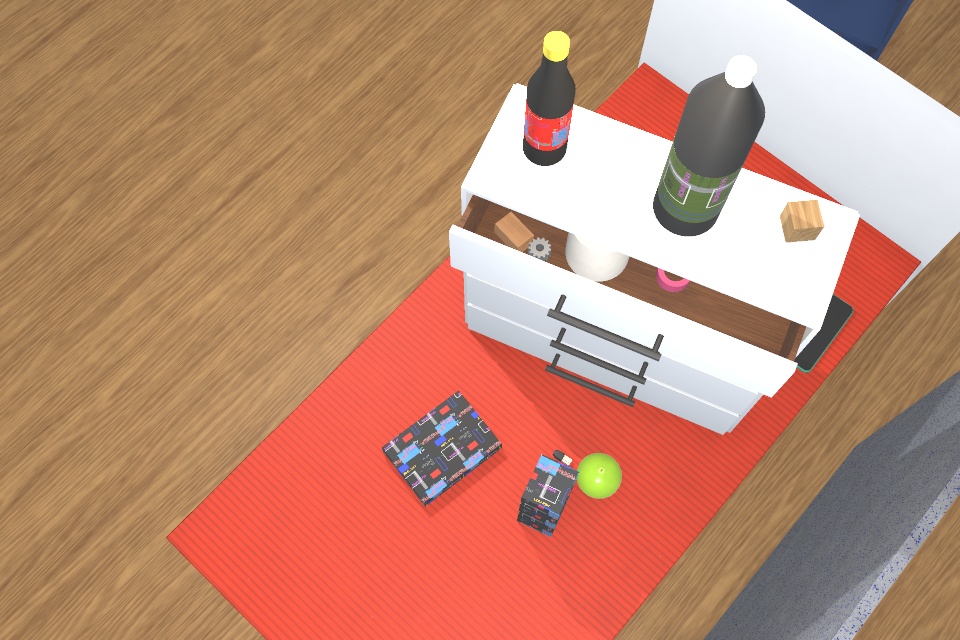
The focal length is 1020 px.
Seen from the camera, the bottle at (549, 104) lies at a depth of one hundred twenty-four centimetres.
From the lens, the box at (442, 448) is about one hundred seventy-one centimetres away.
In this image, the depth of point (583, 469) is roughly one hundred sixty-seven centimetres.
